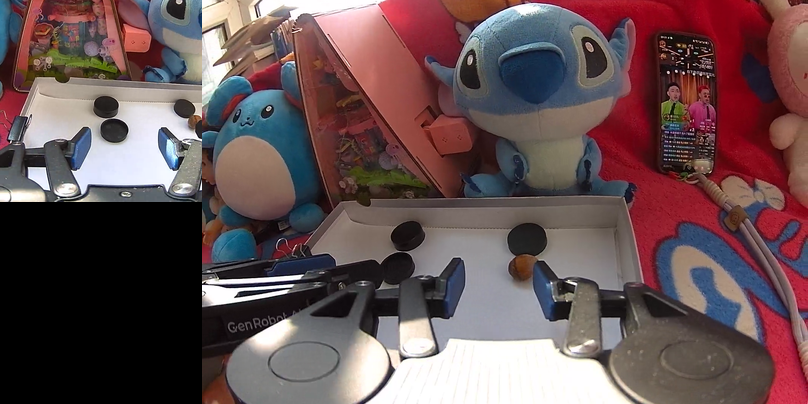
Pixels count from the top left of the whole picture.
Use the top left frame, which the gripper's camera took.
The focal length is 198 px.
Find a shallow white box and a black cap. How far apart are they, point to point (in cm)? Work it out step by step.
Shallow white box: pixel (127, 86), depth ≈ 27.3 cm
Black cap: pixel (114, 130), depth ≈ 23.1 cm
Offset in the image plane ≈ 5.4 cm
Depth offset = 27.3 - 23.1 = 4.2 cm
Total distance = √(offset in the image plane² + depth offset²) = √(5.4² + 4.2²) = 6.8 cm
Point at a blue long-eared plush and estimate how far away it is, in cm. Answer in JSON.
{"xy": [188, 22], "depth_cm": 24.5}
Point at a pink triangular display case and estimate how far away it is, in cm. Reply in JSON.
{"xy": [71, 22], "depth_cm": 24.1}
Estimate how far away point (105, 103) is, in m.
0.26
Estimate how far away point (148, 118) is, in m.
0.26
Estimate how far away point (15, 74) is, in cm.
25.0
